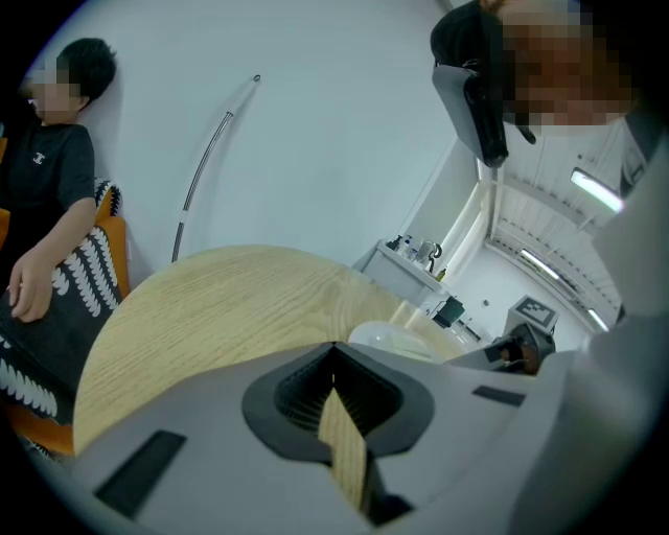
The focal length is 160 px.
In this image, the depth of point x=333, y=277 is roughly 34.3 centimetres.
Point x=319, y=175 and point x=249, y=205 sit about 30.2 centimetres from each other.
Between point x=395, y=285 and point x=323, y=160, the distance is 74.3 centimetres.
